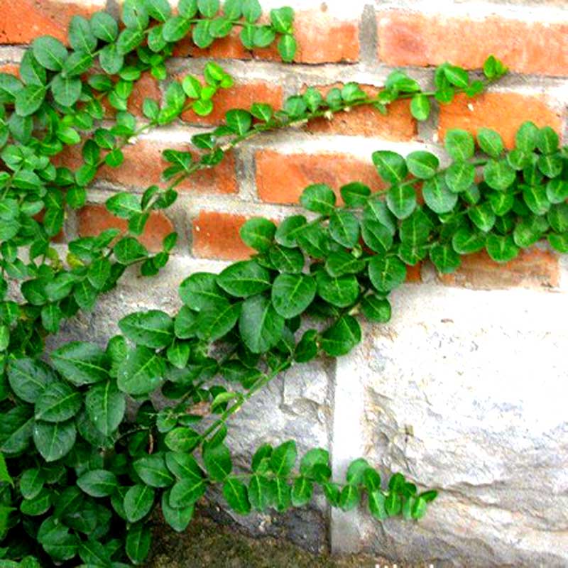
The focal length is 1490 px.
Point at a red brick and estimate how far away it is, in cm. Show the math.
Position in the image: (153, 167)
Endpoints: (55, 157), (235, 177)
Apparent size = √((235 - 55)² + (177 - 157)²) = 181 px
Physical size ≈ 20.5 cm
Depth = focal length × physical size / apparent size = 1490 × 20.5 / 181 = 168.8 cm
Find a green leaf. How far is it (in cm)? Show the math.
Position in the image: (81, 363)
Endpoints: (51, 355), (108, 370)
Apparent size = √((108 - 51)² + (370 - 355)²) = 59 px
Physical size ≈ 6.5 cm
Depth = focal length × physical size / apparent size = 1490 × 6.5 / 59 = 164.2 cm
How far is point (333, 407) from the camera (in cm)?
173.0
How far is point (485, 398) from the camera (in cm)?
167.1
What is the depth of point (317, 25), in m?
1.564
